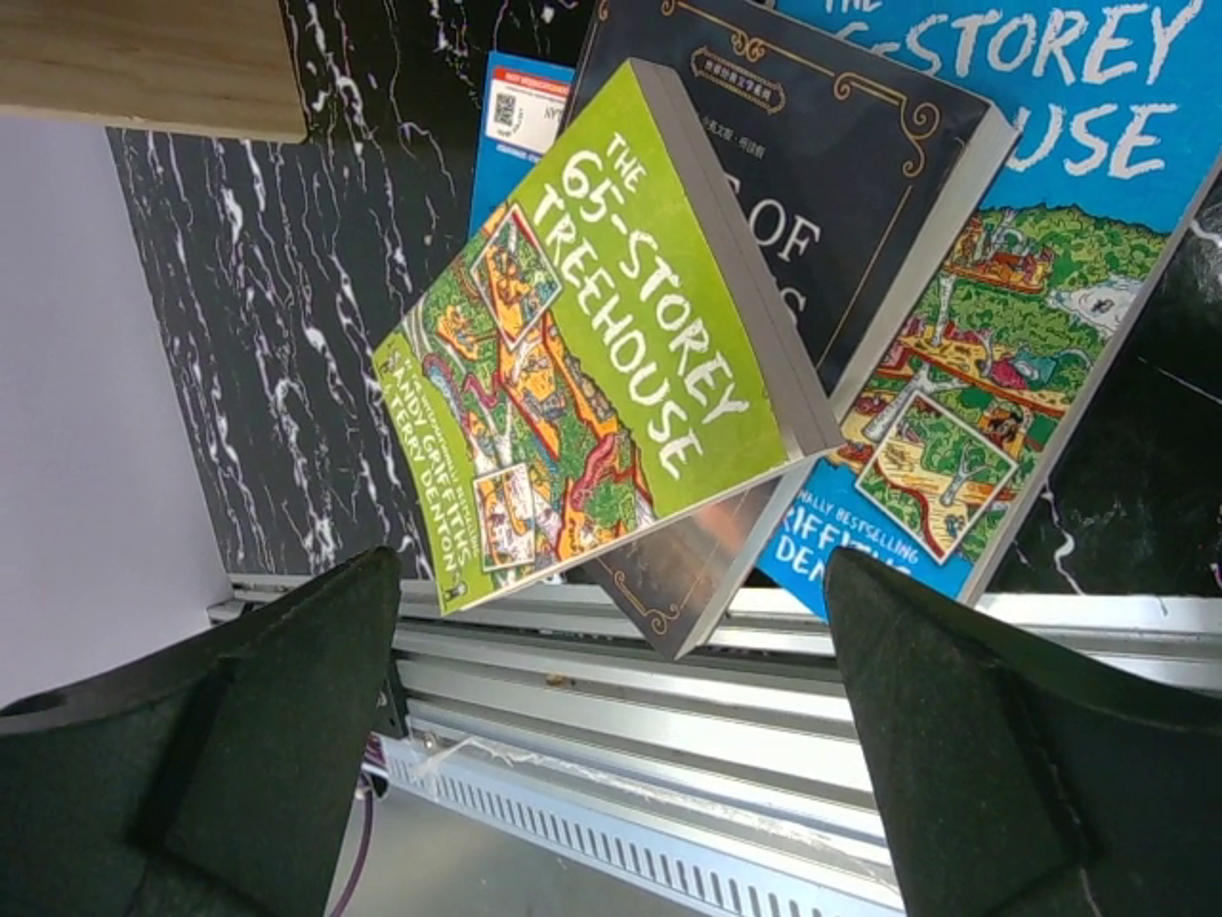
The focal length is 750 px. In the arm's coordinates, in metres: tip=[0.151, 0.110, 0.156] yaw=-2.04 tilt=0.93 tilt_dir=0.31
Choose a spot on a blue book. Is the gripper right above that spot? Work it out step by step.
Blue book: pixel (957, 428)
Where the gripper would land: (880, 452)
Offset right in the image ≈ 0.024 m
Offset up in the image ≈ 0.011 m
Image right, in the arm's axes = (cos(yaw), sin(yaw)) = (cos(-2.04), sin(-2.04)) = (-0.452, -0.892)
Image up, in the arm's axes = (-sin(yaw), cos(yaw)) = (0.892, -0.452)
Move = offset right * image right + offset up * image up = 0.024 * (-0.452, -0.892) + 0.011 * (0.892, -0.452) = (-0.001, -0.026) m
New position = tip + move = (0.151, 0.110) + (-0.001, -0.026) = (0.150, 0.084) m
Length of the move = sqrt((-0.001)^2 + (-0.026)^2) = 0.026 m
Lined up (within 0.02 m)? 0.026 >= 0.02, so no
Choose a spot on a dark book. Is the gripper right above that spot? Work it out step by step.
Dark book: pixel (860, 161)
Where the gripper would land: (880, 452)
Offset right in the image ≈ 0.001 m
Offset up in the image ≈ 0.084 m
Image right, in the arm's axes = (cos(yaw), sin(yaw)) = (cos(-2.04), sin(-2.04)) = (-0.452, -0.892)
Image up, in the arm's axes = (-sin(yaw), cos(yaw)) = (0.892, -0.452)
Move = offset right * image right + offset up * image up = 0.001 * (-0.452, -0.892) + 0.084 * (0.892, -0.452) = (0.074, -0.039) m
New position = tip + move = (0.151, 0.110) + (0.074, -0.039) = (0.225, 0.071) m
Length of the move = sqrt(0.074^2 + (-0.039)^2) = 0.084 m
Lined up (within 0.02 m)? 0.084 >= 0.02, so no
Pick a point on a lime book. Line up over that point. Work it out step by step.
Lime book: pixel (600, 373)
Where the gripper would land: (880, 452)
Offset right in the image ≈ -0.077 m
Offset up in the image ≈ 0.022 m
Image right, in the arm's axes = (cos(yaw), sin(yaw)) = (cos(-2.04), sin(-2.04)) = (-0.452, -0.892)
Image up, in the arm's axes = (-sin(yaw), cos(yaw)) = (0.892, -0.452)
Move = offset right * image right + offset up * image up = -0.077 * (-0.452, -0.892) + 0.022 * (0.892, -0.452) = (0.054, 0.059) m
New position = tip + move = (0.151, 0.110) + (0.054, 0.059) = (0.205, 0.169) m
Length of the move = sqrt(0.054^2 + 0.059^2) = 0.080 m
Lined up already (within 0.02 m)? 0.080 >= 0.02, so no
